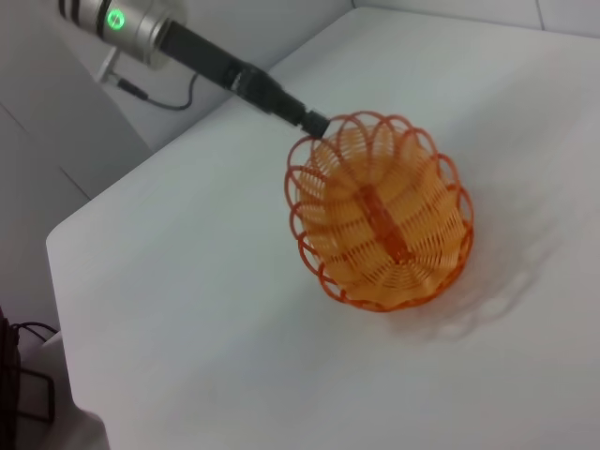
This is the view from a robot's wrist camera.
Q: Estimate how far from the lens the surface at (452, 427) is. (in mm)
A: 397 mm
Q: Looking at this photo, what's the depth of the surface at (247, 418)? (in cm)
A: 48.2 cm
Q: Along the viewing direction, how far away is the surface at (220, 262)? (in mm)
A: 643 mm
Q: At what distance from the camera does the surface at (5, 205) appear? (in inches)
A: 45.3 in
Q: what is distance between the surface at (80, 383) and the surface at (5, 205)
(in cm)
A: 68.2 cm
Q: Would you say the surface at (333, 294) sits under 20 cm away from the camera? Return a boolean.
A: false
